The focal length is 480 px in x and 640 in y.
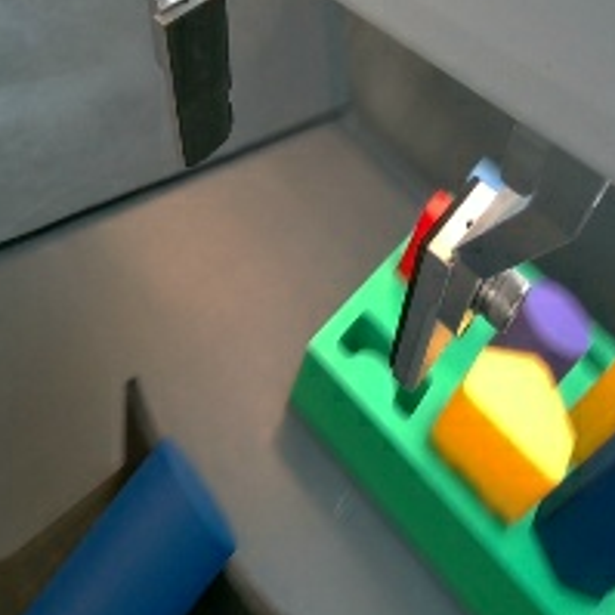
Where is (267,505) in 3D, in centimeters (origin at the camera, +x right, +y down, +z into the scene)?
(-2.7, 9.8, 31.4)

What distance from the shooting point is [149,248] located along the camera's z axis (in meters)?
0.396

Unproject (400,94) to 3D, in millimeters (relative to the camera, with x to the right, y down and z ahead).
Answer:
(107, -186, 574)

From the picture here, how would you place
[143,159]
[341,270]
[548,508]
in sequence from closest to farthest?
[548,508] < [143,159] < [341,270]

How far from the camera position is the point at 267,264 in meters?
0.431

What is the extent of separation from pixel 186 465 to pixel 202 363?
0.433 feet

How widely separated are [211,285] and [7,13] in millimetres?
216

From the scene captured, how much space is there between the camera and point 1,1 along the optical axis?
347mm

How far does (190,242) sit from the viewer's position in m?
0.415

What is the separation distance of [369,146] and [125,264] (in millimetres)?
327

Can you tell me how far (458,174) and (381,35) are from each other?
0.498 feet

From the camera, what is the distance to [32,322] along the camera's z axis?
1.068 ft

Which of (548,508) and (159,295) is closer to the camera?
(548,508)

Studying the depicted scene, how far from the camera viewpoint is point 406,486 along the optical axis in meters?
0.317

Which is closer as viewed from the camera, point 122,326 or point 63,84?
point 122,326

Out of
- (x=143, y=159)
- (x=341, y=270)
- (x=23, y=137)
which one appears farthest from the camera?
(x=341, y=270)

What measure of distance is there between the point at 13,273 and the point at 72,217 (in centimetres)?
6.2

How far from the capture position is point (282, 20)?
0.540m

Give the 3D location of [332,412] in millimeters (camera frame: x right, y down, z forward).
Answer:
(17, 55, 336)

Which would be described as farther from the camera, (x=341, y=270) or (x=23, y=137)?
(x=341, y=270)

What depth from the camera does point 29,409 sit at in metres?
0.294

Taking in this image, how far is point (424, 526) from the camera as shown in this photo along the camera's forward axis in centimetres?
31.8

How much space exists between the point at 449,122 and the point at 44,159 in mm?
413
